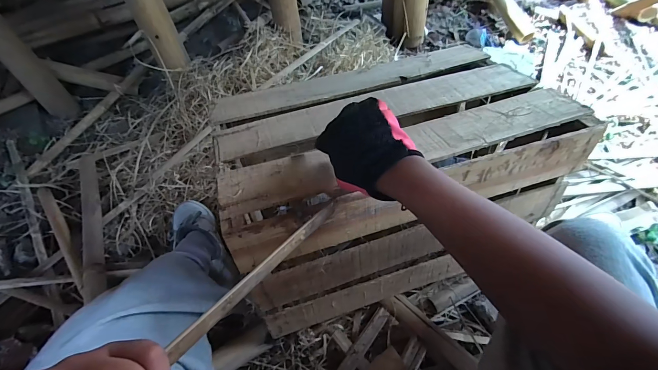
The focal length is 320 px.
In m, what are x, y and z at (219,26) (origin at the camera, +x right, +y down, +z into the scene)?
(-0.522, -0.757, 1.533)

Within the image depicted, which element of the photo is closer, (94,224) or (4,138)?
(94,224)

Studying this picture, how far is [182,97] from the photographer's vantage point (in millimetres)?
1026

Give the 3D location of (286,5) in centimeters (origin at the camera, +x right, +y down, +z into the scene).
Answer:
(-14.9, -63.7, 113.3)

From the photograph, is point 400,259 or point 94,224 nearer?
point 400,259

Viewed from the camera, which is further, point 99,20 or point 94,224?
point 99,20

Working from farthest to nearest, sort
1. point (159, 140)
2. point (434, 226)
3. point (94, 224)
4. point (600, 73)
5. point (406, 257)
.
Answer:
point (600, 73) > point (159, 140) > point (94, 224) > point (406, 257) > point (434, 226)

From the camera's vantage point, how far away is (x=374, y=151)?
360 millimetres

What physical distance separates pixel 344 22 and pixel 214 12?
24.15 inches

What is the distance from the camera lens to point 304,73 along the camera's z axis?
3.672ft

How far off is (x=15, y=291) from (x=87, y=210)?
0.744 feet

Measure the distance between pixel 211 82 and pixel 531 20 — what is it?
4.804ft

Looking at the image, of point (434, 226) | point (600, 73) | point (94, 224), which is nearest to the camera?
point (434, 226)

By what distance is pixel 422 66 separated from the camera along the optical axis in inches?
26.48

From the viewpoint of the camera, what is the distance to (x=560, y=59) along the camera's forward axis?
52.10 inches

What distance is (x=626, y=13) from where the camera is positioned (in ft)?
4.90

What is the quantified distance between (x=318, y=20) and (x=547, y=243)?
1236 millimetres

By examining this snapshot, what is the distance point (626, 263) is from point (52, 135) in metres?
1.51

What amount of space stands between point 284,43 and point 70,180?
854 millimetres

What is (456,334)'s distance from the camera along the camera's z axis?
66.6 cm

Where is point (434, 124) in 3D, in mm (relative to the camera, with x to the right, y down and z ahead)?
(173, -100, 528)

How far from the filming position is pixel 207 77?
1.04 m

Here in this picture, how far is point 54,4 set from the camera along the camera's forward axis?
1.49 m
